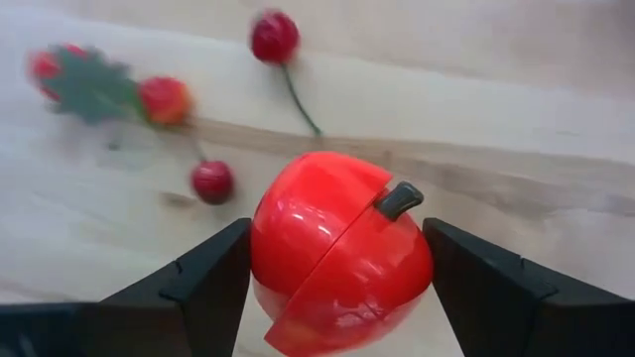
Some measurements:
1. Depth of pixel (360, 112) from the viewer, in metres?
0.165 metres
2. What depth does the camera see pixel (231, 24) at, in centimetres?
17.7 centimetres
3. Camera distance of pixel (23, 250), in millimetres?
192 millimetres
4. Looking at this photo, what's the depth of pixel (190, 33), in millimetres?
180 millimetres
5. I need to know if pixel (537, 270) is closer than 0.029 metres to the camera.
no
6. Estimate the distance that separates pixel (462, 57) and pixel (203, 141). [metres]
0.141 metres
